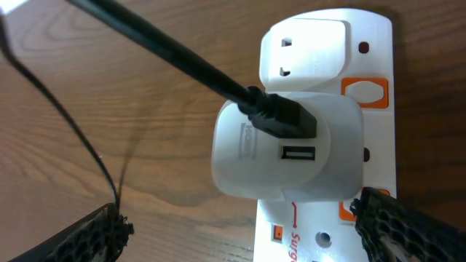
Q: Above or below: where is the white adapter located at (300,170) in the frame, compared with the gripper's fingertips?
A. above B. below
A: A.
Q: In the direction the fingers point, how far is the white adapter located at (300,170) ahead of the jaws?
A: 7 millimetres
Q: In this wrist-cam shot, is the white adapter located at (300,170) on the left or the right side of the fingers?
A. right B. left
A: A.
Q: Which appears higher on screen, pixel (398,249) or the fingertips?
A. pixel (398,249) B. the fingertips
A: B.
